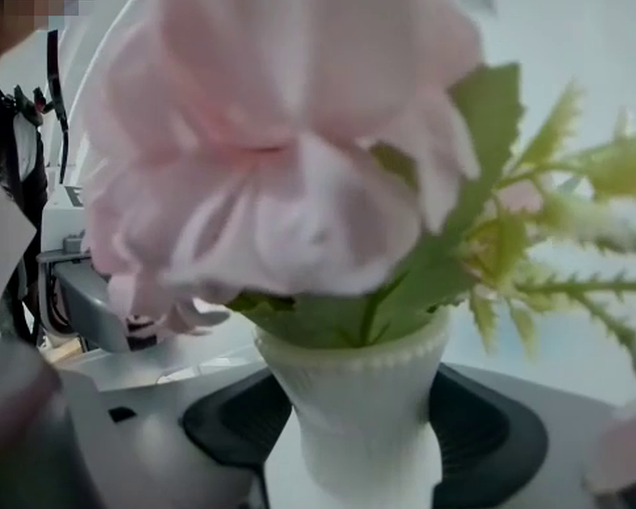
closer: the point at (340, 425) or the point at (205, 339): point at (340, 425)
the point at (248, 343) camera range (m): 0.510
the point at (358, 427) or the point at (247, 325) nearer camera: point at (358, 427)
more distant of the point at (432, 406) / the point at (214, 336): point at (214, 336)
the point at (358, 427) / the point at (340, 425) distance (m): 0.007
